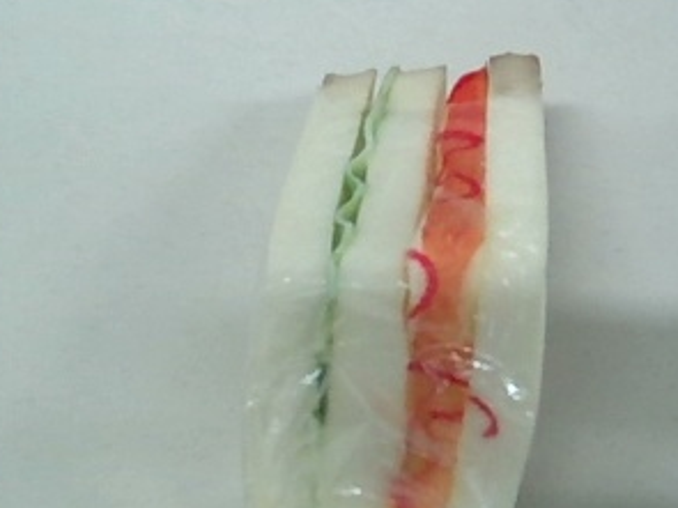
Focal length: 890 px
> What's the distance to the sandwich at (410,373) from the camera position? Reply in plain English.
134 mm from the camera.
